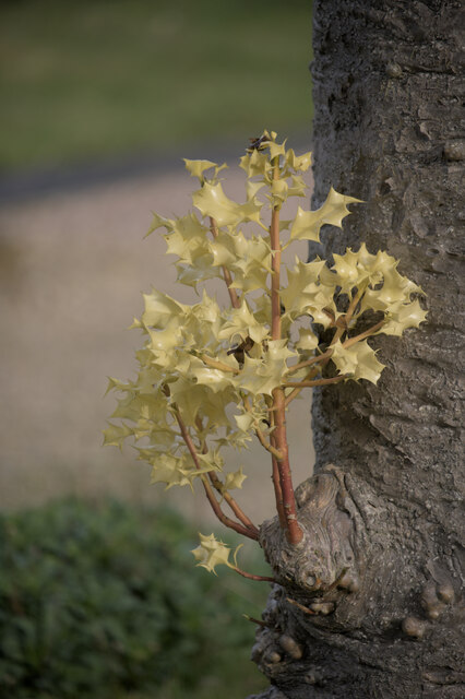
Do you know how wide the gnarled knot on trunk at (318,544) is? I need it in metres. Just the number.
0.077
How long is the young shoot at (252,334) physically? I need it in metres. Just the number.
0.306
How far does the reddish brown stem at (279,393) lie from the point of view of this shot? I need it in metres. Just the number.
0.860
